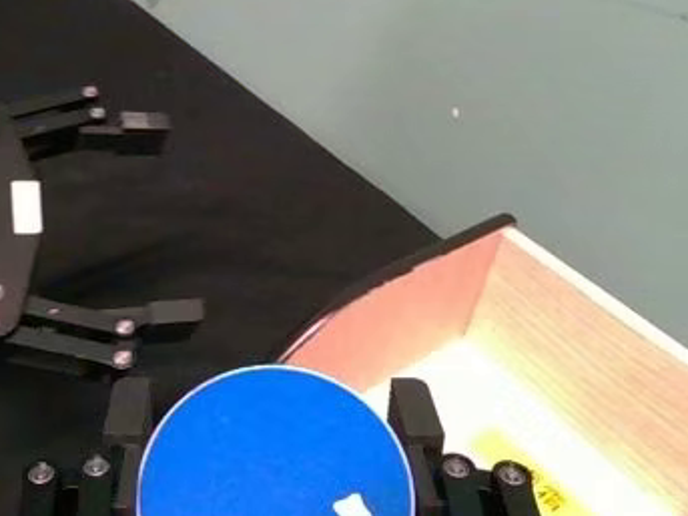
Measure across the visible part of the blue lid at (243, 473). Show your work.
True span ≈ 4.5 cm
Opposite edges: (140, 475), (407, 470)
Span in pixels = √((407 − 140)² + (475 − 470)²) = 267 px
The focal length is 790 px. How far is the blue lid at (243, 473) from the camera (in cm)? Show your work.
Depth = focal length × true span / span in pixels = 790 × 4.5 / 267 = 13.3 cm
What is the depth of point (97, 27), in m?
0.680
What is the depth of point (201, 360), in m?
0.390
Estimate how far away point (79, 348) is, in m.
0.242
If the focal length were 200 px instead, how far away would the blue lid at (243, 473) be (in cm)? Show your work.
Depth = focal length × true span / span in pixels = 200 × 4.5 / 267 = 3.4 cm
